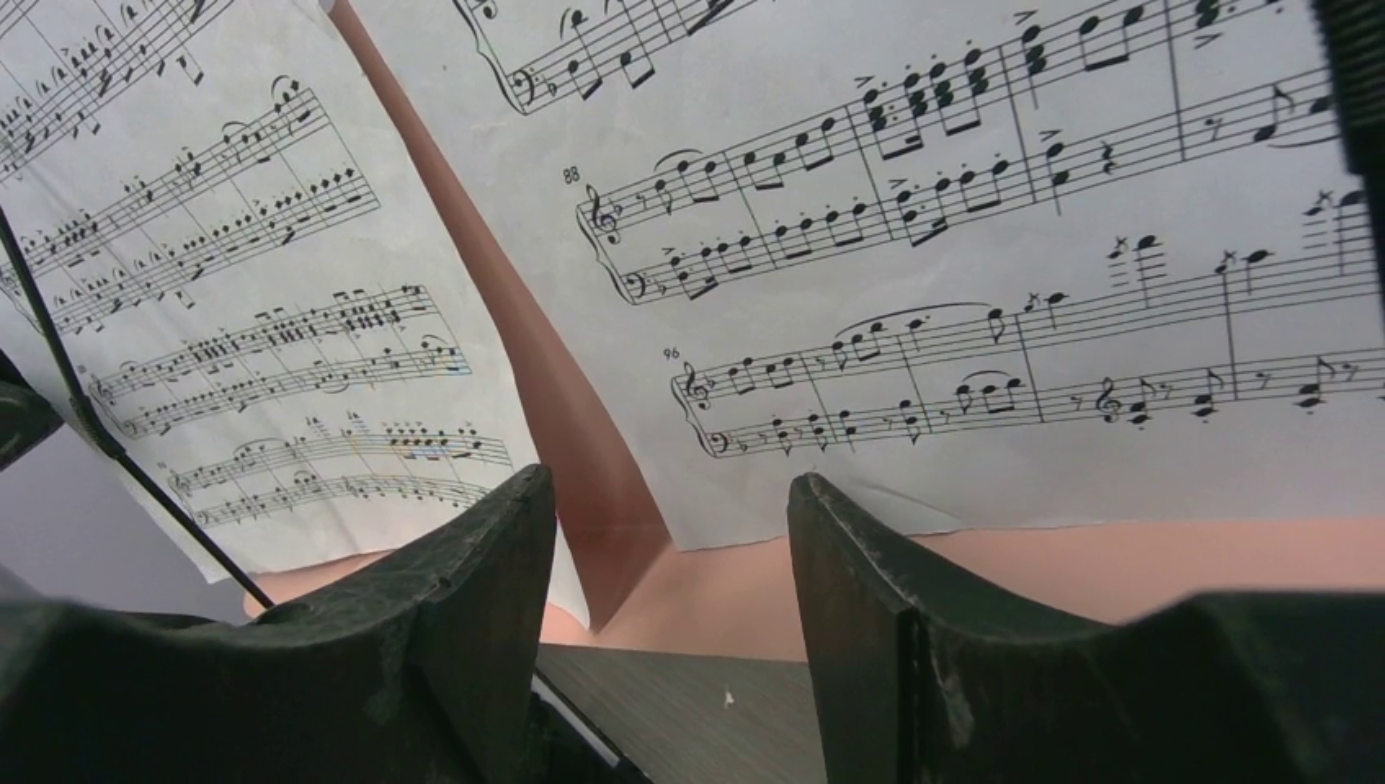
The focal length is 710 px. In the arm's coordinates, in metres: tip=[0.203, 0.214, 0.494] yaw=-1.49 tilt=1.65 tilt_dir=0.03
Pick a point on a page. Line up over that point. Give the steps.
Page: at (939, 249)
Where the gripper would land: (723, 538)
Gap right in the image ≈ 0.066 m
Gap up in the image ≈ 0.002 m
Image right, in the arm's axes = (cos(yaw), sin(yaw)) = (cos(-1.49), sin(-1.49)) = (0.081, -0.997)
Image up, in the arm's axes = (-sin(yaw), cos(yaw)) = (0.997, 0.081)
Move = gap right × image right + gap up × image up = 0.066 × (0.081, -0.997) + 0.002 × (0.997, 0.081) = (0.007, -0.066) m
Target = tip + move = (0.203, 0.214) + (0.007, -0.066) = (0.210, 0.148) m
Length of the move = √(0.007² + (-0.066)²) = 0.066 m
Already lined up (within 0.02 m)? 0.066 ≥ 0.02, so no
